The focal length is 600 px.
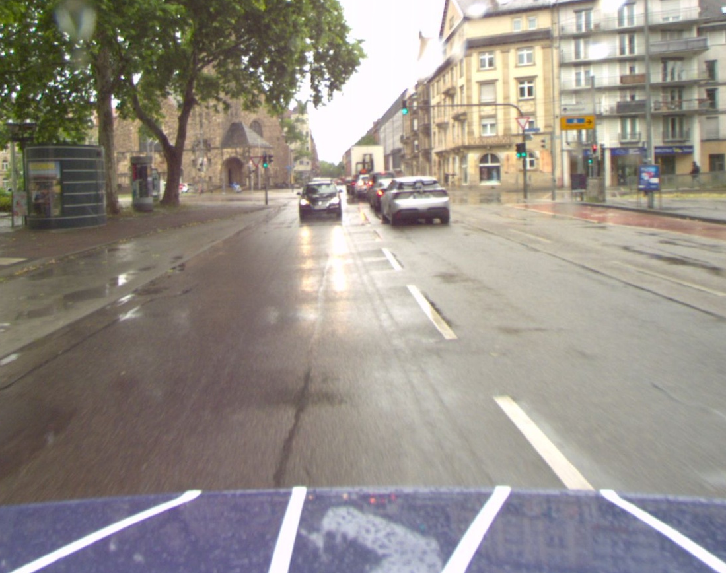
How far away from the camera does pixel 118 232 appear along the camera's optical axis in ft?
63.7

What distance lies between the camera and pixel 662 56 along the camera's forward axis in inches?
2302

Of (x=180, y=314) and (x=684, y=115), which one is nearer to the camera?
(x=180, y=314)

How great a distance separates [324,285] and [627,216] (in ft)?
52.1

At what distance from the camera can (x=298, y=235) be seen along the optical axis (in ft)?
59.0

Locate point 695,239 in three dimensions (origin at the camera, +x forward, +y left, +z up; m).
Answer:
(14.69, -7.50, 1.18)

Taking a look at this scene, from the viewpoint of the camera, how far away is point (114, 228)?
19912 millimetres

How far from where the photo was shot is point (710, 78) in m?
56.2

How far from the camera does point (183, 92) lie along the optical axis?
38.4 meters

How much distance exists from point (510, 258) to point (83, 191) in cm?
1345

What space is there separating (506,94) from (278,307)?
60458 mm

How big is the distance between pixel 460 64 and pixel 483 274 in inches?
2503

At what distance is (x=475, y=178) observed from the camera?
65.6 meters

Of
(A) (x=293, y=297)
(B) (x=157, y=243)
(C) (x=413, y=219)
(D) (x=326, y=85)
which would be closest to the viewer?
(A) (x=293, y=297)

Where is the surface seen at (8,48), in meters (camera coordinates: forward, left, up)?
(24.88, 16.46, 10.86)

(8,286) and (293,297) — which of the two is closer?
(293,297)

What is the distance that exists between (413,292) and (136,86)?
2999 centimetres

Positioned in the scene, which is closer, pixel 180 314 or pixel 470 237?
pixel 180 314

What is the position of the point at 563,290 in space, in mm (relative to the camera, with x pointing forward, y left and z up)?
(8844, -2726, -5)

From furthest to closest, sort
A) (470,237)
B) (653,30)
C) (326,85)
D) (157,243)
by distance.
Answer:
(653,30)
(326,85)
(157,243)
(470,237)

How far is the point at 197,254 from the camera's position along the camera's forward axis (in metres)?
14.6

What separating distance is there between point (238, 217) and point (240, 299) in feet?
61.8

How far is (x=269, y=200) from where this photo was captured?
122 feet
